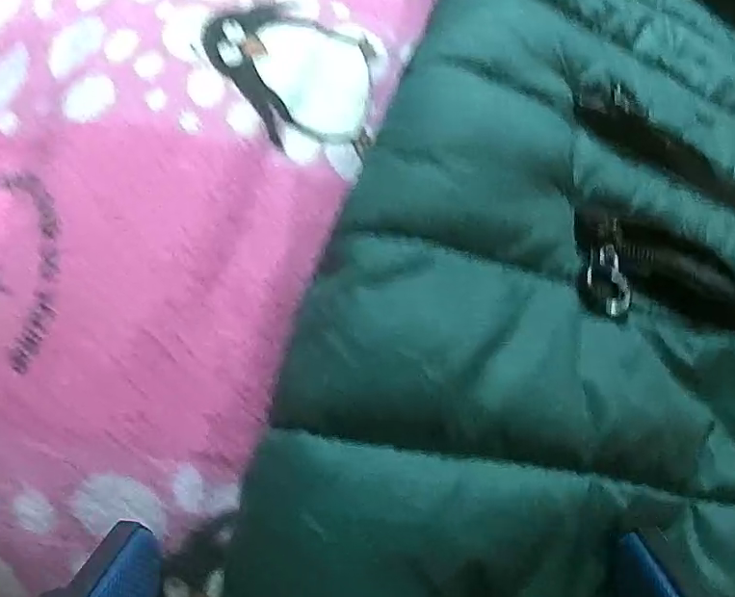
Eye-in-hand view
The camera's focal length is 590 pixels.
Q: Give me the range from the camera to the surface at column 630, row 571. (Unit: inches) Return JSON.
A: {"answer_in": 3.7}
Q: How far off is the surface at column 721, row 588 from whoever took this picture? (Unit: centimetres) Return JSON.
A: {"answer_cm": 9.9}
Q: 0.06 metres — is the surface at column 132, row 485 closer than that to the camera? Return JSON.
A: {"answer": false}
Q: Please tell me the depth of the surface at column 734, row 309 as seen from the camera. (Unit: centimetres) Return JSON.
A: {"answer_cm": 12.9}
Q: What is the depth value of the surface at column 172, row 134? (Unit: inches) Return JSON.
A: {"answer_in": 5.1}
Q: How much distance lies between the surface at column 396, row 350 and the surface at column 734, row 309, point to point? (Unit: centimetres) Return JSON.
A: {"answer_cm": 9.0}
